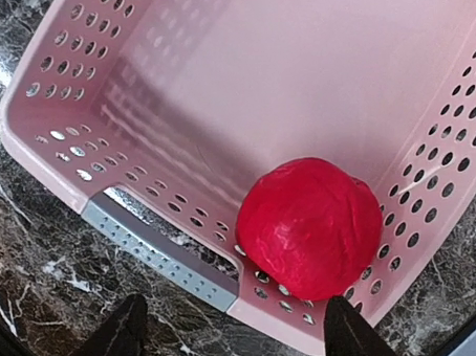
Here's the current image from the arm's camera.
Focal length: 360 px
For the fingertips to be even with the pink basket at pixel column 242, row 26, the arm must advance 16 centimetres.
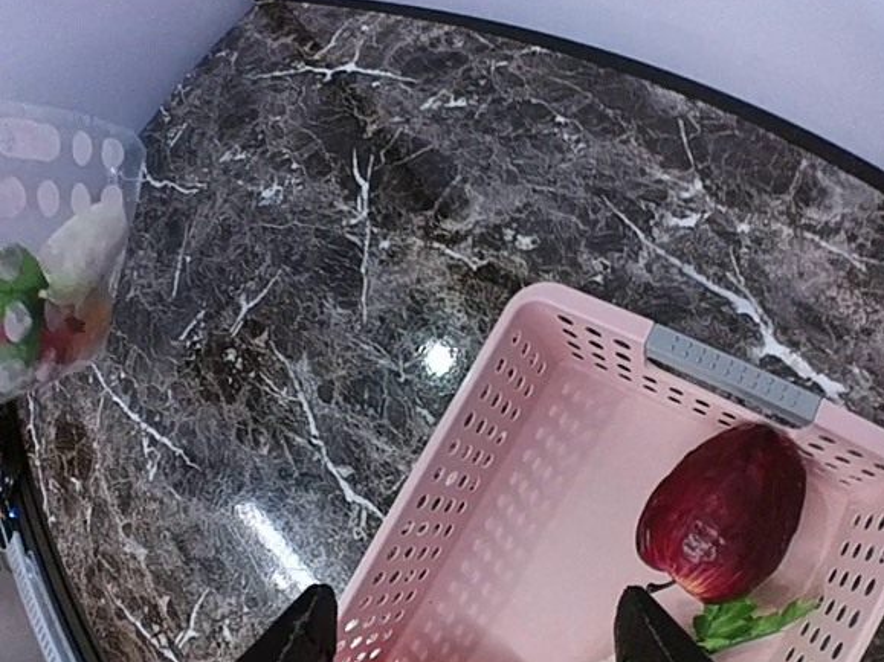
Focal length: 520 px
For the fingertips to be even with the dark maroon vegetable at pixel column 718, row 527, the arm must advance 8 centimetres.
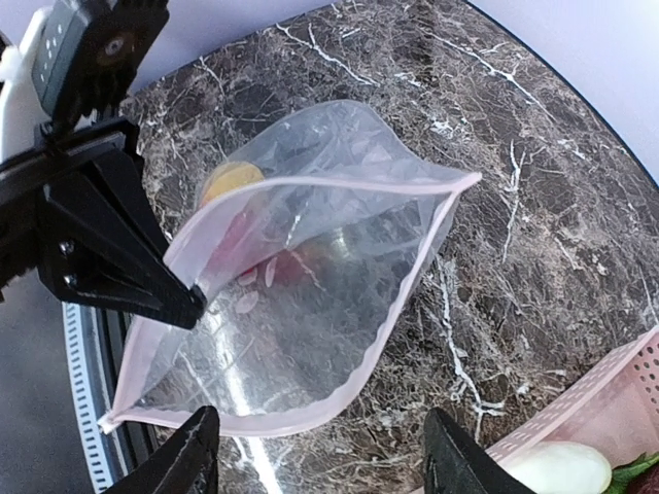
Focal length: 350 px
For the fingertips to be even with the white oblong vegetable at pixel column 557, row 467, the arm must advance 4 centimetres.
